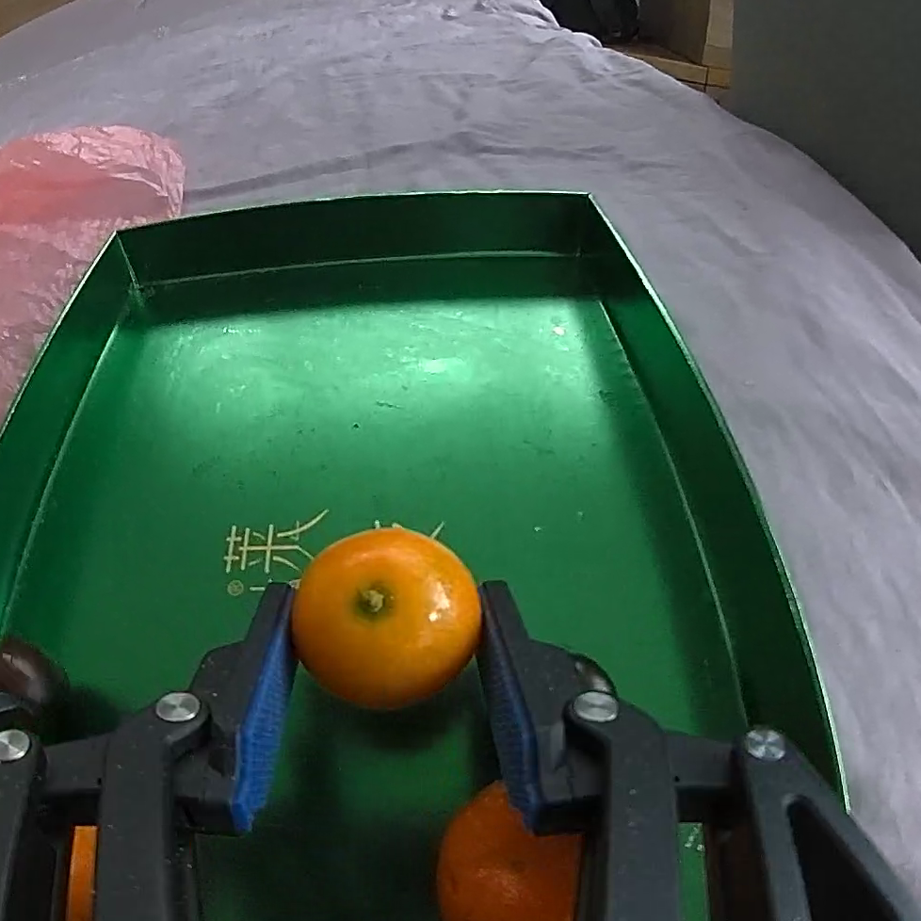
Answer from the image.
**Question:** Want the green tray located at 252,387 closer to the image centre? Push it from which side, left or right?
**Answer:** Left.

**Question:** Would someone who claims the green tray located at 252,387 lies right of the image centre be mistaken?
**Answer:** Yes.

